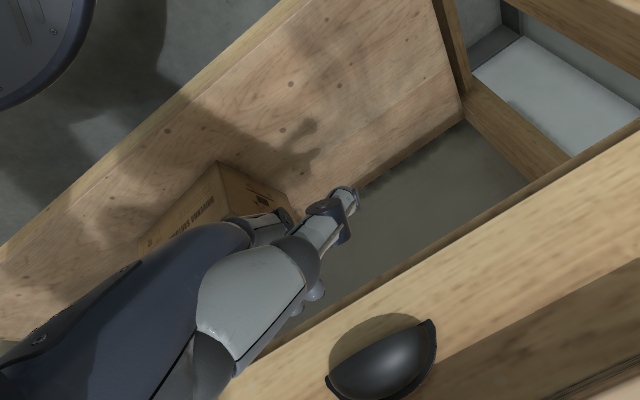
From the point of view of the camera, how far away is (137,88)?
2.663 feet

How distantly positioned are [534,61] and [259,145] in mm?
788

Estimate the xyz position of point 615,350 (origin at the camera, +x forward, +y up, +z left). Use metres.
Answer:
(0.216, -0.093, -0.182)

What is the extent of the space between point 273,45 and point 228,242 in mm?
551

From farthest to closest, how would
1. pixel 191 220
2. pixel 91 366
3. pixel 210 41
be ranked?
pixel 210 41
pixel 191 220
pixel 91 366

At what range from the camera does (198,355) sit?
8.6cm

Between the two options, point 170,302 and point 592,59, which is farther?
point 592,59

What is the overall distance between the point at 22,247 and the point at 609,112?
1.32m

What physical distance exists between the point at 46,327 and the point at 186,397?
0.04 meters

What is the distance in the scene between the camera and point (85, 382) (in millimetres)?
65

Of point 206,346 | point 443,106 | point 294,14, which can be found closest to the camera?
point 206,346

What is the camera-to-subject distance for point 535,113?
35.19 inches

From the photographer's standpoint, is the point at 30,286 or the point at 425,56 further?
the point at 30,286

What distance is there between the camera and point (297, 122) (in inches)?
28.89

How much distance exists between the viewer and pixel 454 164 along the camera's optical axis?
0.95 meters

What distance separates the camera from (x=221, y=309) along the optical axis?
0.306 ft

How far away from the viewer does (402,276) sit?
30.1cm

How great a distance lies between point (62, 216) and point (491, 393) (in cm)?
79.0

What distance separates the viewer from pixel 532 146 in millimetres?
746

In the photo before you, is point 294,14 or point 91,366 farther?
point 294,14

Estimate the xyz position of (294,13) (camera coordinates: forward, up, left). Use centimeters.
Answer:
(57.0, 30.4, 4.1)

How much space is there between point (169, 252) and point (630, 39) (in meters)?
0.40

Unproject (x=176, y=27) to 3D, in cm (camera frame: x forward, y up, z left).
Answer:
(74.7, 36.8, 30.6)
